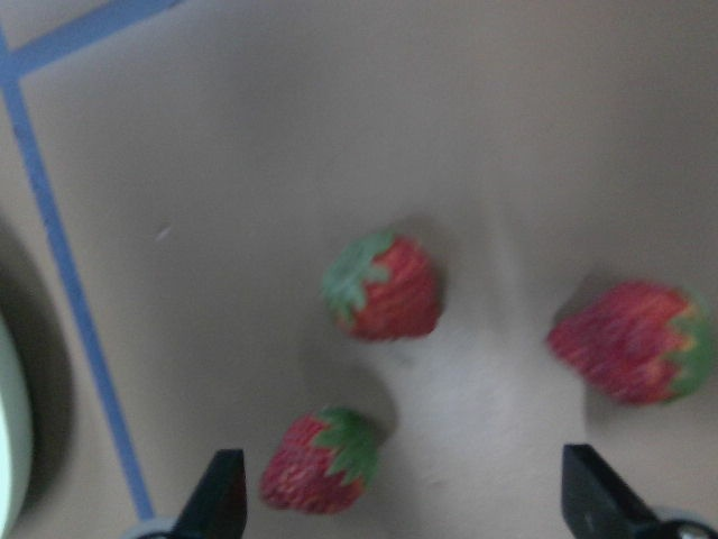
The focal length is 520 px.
farther item, the surface at column 375, row 414 vs the surface at column 193, row 471: surface at column 193, row 471
the surface at column 84, row 148 z-depth (m): 0.190
depth at the surface at column 682, row 310 (m): 0.124
nearer of the surface at column 435, row 512 and the surface at column 462, row 155: surface at column 462, row 155
camera-to-surface at column 452, row 353 distance (m): 0.166
the surface at column 375, row 414–the surface at column 84, row 148 distance (m): 0.142
distance between the surface at column 452, row 353 and the surface at column 193, row 471 (m): 0.121
